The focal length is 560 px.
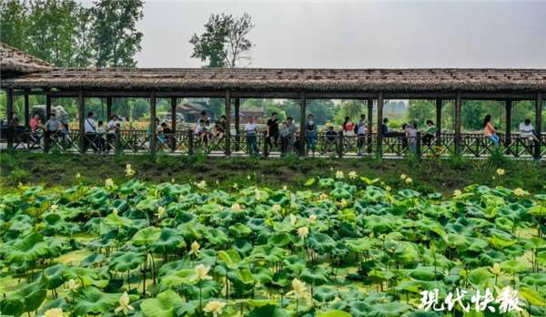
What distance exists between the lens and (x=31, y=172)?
12836 mm

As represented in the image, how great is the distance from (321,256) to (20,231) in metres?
3.19

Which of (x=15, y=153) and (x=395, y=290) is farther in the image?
(x=15, y=153)

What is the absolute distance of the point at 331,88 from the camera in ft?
47.5

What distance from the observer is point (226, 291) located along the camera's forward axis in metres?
4.60

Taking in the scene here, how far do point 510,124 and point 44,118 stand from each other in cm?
1679

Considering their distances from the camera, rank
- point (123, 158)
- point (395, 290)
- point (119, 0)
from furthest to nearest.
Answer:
point (119, 0), point (123, 158), point (395, 290)

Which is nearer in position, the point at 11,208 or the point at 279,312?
the point at 279,312

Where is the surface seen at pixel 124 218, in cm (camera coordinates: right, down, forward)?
(-163, 65, 608)

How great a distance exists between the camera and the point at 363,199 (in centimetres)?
777

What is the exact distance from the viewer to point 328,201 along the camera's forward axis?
7.39m

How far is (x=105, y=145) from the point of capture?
49.1 feet

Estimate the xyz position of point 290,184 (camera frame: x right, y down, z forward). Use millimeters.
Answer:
(389, 568, 12180)

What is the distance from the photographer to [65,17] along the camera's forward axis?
1218 inches

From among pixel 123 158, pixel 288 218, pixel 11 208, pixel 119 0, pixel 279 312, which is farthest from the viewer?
pixel 119 0

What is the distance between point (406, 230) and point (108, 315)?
3629mm

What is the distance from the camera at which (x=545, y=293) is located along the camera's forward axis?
382 cm

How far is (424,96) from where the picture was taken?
48.8ft

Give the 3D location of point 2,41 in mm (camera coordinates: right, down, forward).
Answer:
(-13534, -5846, 27797)

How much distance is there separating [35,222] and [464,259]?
496cm

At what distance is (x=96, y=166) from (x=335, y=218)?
8530 millimetres

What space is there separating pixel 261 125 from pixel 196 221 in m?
28.3
